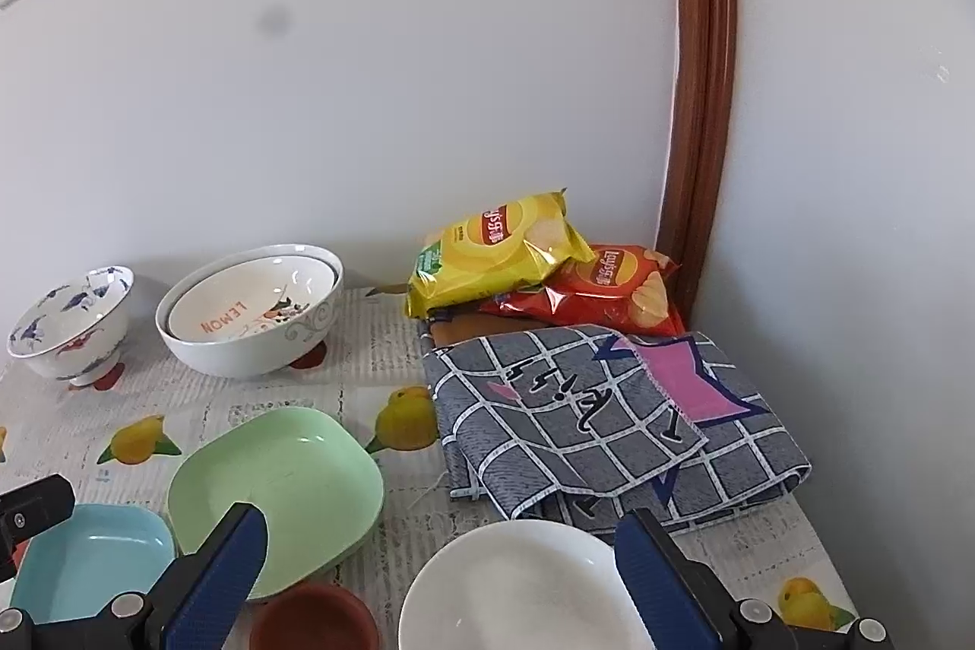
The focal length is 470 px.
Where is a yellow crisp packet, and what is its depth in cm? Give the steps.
Location: (508, 247)
Opposite edges: (408, 285), (569, 225)
Size in the image = √((569 - 408)² + (285 - 225)²) = 172 px
True size ≈ 16.3 cm
Depth = focal length · true size / size in the image = 470 · 16.3 / 172 = 44.5 cm
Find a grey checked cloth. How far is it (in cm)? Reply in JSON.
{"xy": [584, 426], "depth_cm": 32.8}
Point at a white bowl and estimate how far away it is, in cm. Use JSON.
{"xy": [49, 333], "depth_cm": 43.1}
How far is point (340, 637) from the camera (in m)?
0.230
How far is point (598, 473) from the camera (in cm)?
29.3
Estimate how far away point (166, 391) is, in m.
0.413
